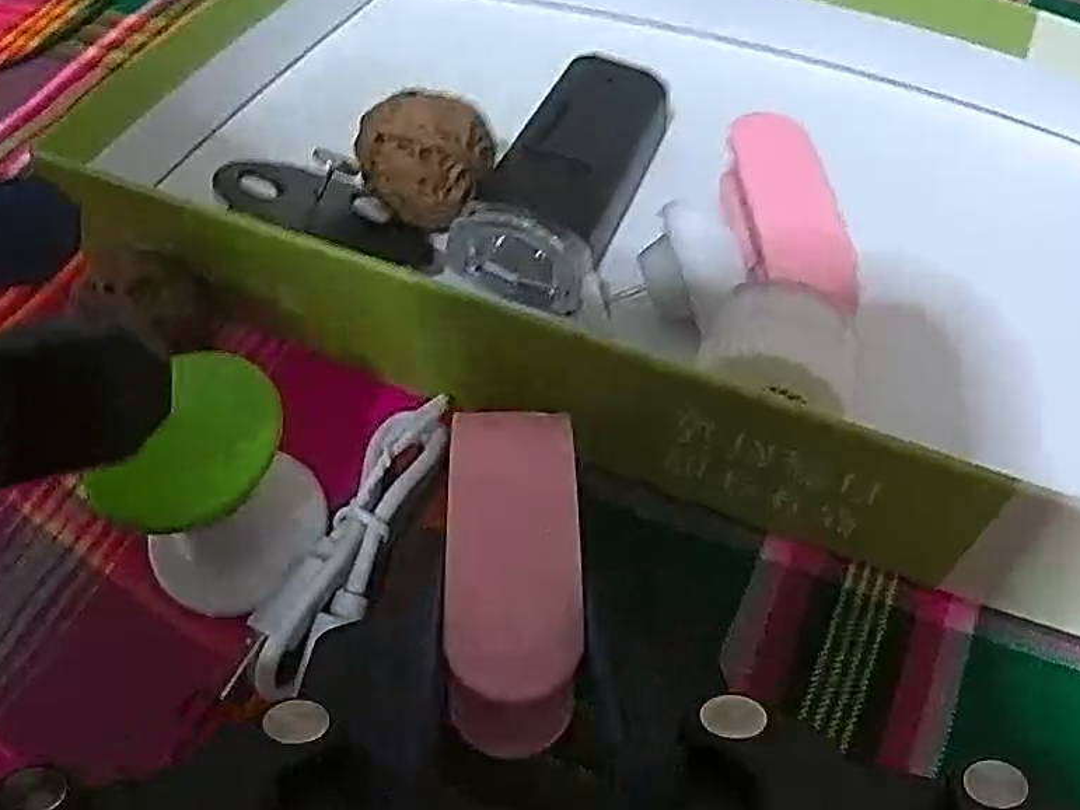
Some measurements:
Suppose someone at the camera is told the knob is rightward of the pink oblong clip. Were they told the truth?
no
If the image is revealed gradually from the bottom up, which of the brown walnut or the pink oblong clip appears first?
the pink oblong clip
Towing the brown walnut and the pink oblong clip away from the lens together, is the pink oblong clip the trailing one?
yes
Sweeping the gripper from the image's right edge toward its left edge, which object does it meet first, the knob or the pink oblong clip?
the pink oblong clip
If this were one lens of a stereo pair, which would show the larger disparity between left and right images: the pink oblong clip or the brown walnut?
the pink oblong clip
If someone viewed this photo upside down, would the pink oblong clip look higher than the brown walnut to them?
yes
